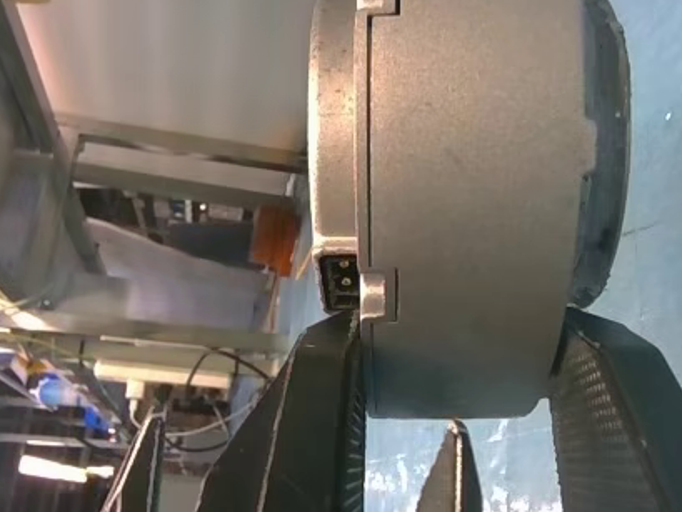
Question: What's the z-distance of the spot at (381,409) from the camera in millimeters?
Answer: 93

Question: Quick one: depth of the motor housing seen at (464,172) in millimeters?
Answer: 76

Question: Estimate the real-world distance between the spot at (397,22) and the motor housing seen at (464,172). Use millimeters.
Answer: 20

